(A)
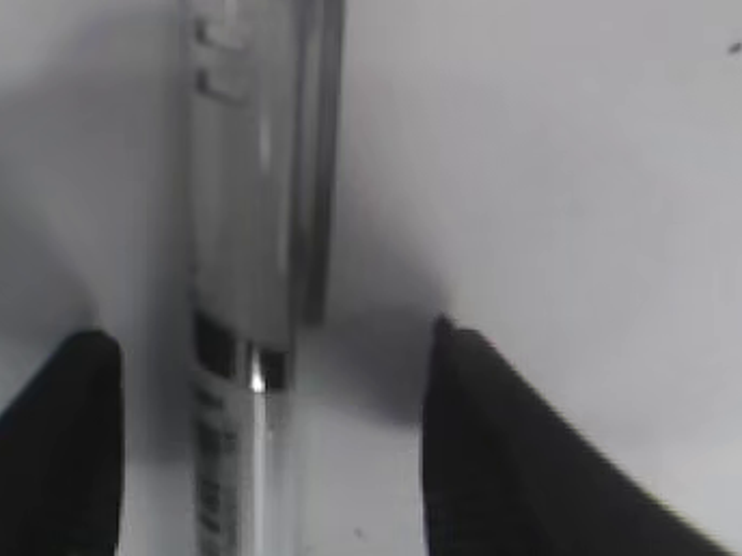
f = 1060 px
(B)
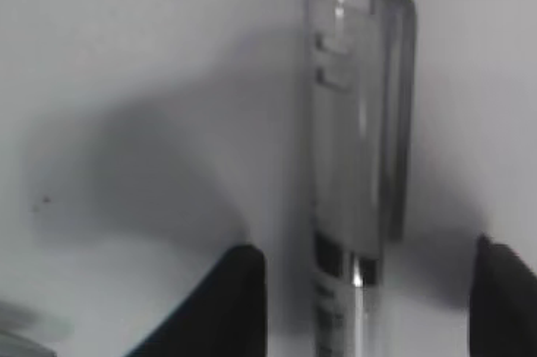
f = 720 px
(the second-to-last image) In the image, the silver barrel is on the left.
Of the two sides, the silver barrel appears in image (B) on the right.
